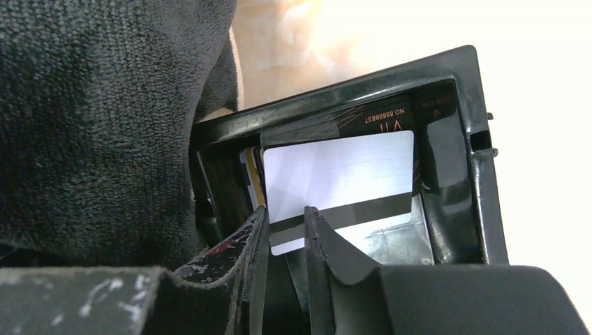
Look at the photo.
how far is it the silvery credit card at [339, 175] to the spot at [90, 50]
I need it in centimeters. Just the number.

11

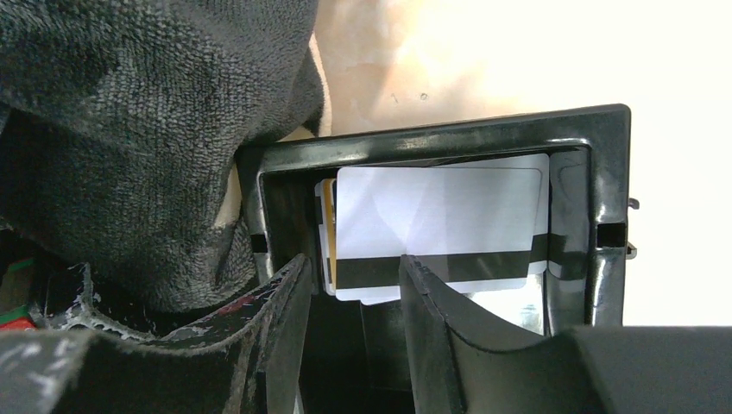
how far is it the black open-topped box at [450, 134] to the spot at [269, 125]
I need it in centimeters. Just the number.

6

